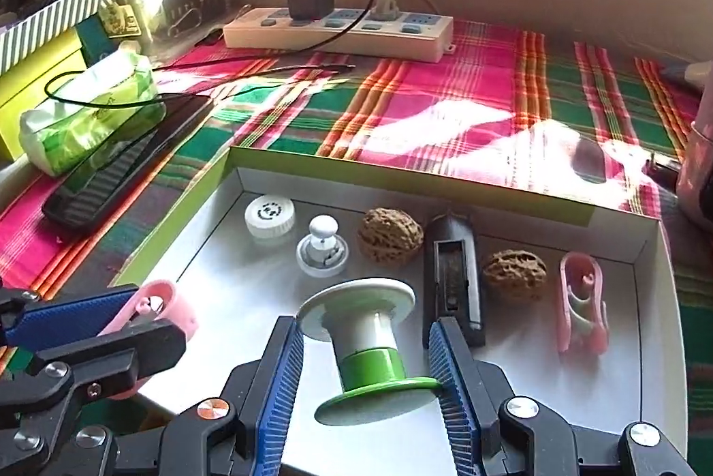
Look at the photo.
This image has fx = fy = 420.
[request] Were both items moved onto the same ray from the camera without changing their distances, which would be the occluder, the green-and-white spool or the white power strip?
A. the white power strip B. the green-and-white spool
[reply] B
[request] To slide the shallow white tray at pixel (x=662, y=311) toward the centre of the photo, which side of it should I push, left or right?
A. left B. right
[reply] B
[request] If someone said the round white cap at pixel (x=270, y=216) is nearer the camera than the white power strip, would they be wrong or right?
A. wrong B. right
[reply] B
[request] Someone says the disc is farther from the camera than the green-and-white spool. Are they right?
A. no B. yes
[reply] B
[request] If the robot must leave behind whichever item appears nearer the bottom of the photo, which of the white power strip or the disc does it take?
A. the white power strip B. the disc
[reply] A
